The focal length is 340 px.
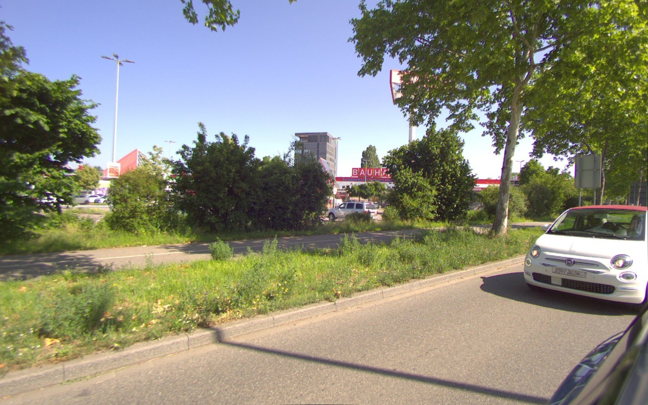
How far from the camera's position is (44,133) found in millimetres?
10045

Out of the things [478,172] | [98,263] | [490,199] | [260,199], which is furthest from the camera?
[490,199]

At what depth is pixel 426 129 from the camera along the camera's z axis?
22799 millimetres

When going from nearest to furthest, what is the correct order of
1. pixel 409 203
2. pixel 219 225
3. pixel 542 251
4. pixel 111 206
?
1. pixel 542 251
2. pixel 111 206
3. pixel 219 225
4. pixel 409 203

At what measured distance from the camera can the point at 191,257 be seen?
840 centimetres

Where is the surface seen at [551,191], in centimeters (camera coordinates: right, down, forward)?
(2552, -76, 3681)

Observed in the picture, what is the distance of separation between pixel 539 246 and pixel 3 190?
11.9m

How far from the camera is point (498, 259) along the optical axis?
320 inches

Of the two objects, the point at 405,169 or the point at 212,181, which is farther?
the point at 405,169

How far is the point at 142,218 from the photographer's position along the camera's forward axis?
1133cm

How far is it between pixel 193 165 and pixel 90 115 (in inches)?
137

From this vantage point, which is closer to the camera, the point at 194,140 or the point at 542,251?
the point at 542,251

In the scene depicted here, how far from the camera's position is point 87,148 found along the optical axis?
10.6m

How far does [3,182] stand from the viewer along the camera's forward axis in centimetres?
827

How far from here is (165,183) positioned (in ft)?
42.3

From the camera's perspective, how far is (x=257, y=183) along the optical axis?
13735 millimetres

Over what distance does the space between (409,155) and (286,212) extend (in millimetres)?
13590

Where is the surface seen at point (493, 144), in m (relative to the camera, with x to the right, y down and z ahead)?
(8.08, -2.42, 15.56)

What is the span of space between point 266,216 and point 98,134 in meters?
6.66

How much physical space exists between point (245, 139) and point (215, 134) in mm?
1274

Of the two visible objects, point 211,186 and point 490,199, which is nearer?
point 211,186

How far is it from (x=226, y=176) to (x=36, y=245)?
6008 mm

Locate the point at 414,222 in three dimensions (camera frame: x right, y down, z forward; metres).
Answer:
(5.36, 1.29, 18.96)
